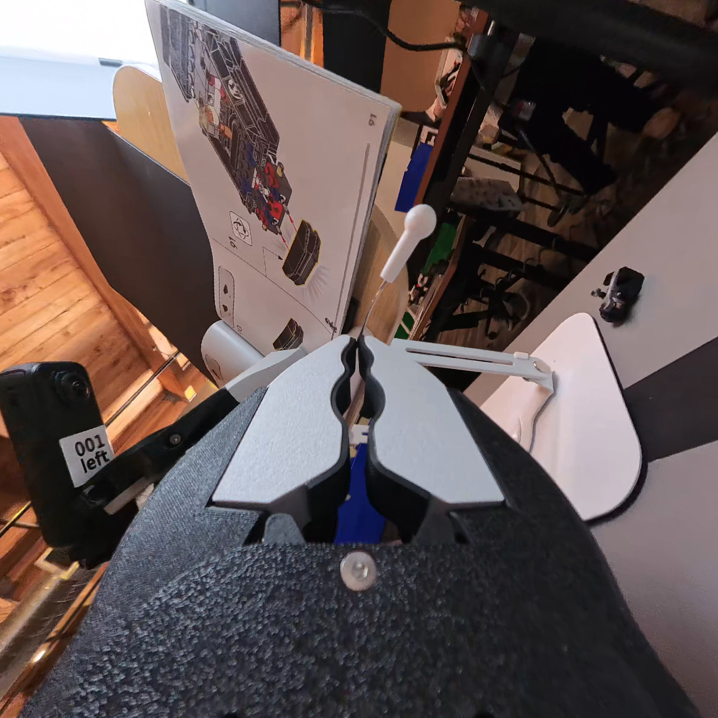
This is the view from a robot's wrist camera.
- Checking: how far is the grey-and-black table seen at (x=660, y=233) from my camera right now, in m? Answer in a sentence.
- The distance from the camera to the grey-and-black table seen at (x=660, y=233) is 0.201 m.
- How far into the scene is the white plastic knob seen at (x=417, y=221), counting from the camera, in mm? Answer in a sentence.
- From the lens, the white plastic knob seen at (x=417, y=221) is about 106 mm away.
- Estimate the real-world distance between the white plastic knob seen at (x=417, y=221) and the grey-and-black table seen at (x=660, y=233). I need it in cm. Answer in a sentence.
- The distance of the white plastic knob seen at (x=417, y=221) from the grey-and-black table seen at (x=660, y=233) is about 20.8 cm.
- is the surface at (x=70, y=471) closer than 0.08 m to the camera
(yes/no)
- no
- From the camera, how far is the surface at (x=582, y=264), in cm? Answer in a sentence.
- From where the picture was taken, the surface at (x=582, y=264) is about 168.3 cm away.
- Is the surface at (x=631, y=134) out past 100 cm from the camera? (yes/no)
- yes
